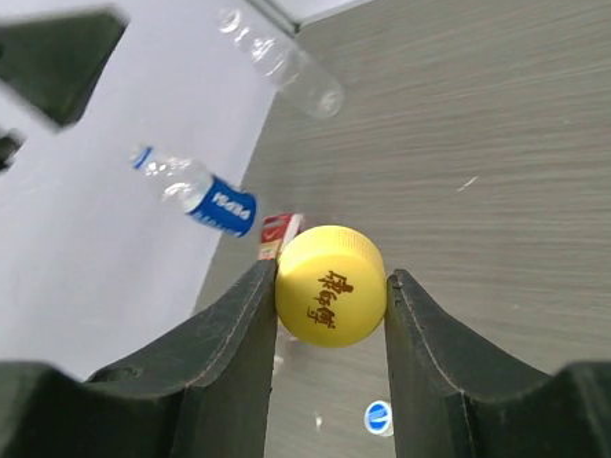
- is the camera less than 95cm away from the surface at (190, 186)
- Yes
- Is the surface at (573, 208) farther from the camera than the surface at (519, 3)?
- No
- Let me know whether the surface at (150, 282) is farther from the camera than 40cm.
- Yes
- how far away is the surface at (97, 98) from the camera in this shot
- 79.1cm
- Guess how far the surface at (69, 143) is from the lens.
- 76.9cm
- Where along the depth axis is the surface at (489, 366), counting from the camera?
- 7.9cm
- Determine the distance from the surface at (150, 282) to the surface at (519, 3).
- 64.7cm
